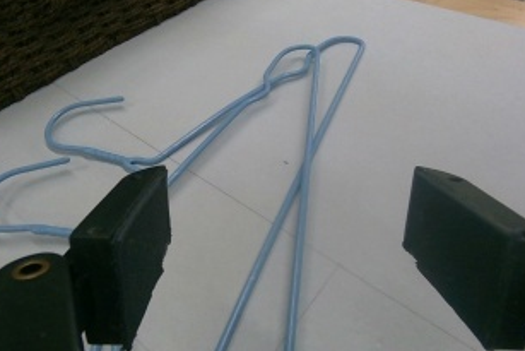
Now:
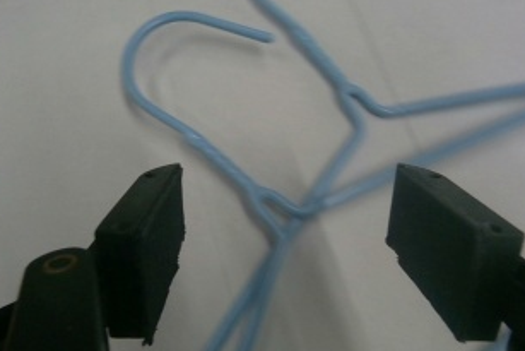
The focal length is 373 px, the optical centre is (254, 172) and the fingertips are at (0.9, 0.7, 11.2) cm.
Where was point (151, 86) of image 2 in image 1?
[2, 222]
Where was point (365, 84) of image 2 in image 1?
[138, 154]
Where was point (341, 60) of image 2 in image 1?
[119, 151]
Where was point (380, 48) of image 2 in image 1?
[140, 134]
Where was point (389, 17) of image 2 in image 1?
[139, 119]
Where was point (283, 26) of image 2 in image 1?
[77, 152]
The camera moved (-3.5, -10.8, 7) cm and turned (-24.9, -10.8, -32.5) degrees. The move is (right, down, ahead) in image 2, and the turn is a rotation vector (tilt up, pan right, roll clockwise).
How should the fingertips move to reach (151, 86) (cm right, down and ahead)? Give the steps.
Match in image 1: (2, 222)
Lens distortion: small
Corrected for the turn = (2, 222) rotated by (24.9, 10.8, 32.5) degrees = (128, -62)
Shift in y = -62 - 86 = -148 px
Pixels from centre = -62 - 172 = -234 px
Depth = (focal length × move down - pixels from centre × move ahead) / shift = (373 × (-10.8) - (-234) × 7) / (-148) = (-4028.4 - (-1638)) / (-148) = -2390.4 / (-148) = 16.2 cm
Right of the camera = (x - centre x) × depth / focal length = (151 - 254) × 16.2 / 373 = -4.5 cm
Down from the camera = (y - centre y) × depth / focal length = (86 - 172) × 16.2 / 373 = -3.7 cm
From the fingertips = (right, down, depth) - fingertips = (-4.5, -3.7, 16.2) - (0.9, 0.7, 11.2) = (-5.4, -4.4, 5.0) cm
Would closing now pinch that exact spot? no
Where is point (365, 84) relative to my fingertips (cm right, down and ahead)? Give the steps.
Match in image 1: (138, 154)
Lens distortion: small
Corrected for the turn = (138, 154) rotated by (24.9, 10.8, 32.5) degrees = (277, -61)
Shift in y = -61 - 84 = -145 px
Pixels from centre = -61 - 172 = -233 px
Depth = (focal length × move down - pixels from centre × move ahead) / shift = (373 × (-10.8) - (-233) × 7) / (-145) = (-4028.4 - (-1631)) / (-145) = -2397.4 / (-145) = 16.5 cm
Right of the camera = (x - centre x) × depth / focal length = (365 - 254) × 16.5 / 373 = 4.9 cm
Down from the camera = (y - centre y) × depth / focal length = (84 - 172) × 16.5 / 373 = -3.9 cm
From the fingertips = (right, down, depth) - fingertips = (4.9, -3.9, 16.5) - (0.9, 0.7, 11.2) = (4.0, -4.6, 5.3) cm
Would closing now pinch that exact spot? no
